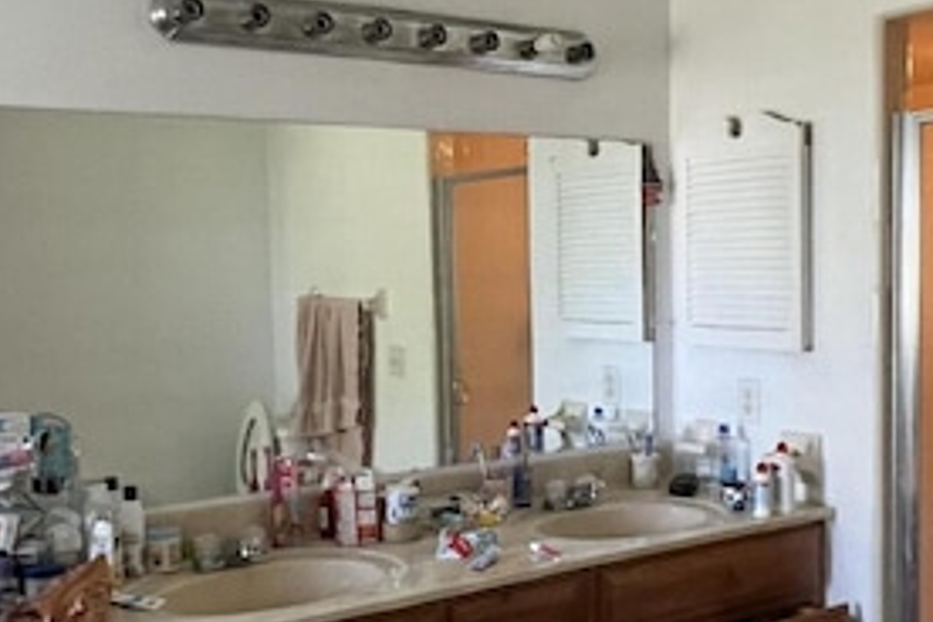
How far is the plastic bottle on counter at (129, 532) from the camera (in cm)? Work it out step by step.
Edges: (131, 483), (131, 581)
True size ~ 20.0 cm
Size in the image = 581 - 483 = 98 px
Focal length ~ 1120 px
Depth = focal length * true size / size in the image = 1120 * 20.0 / 98 = 228.6 cm
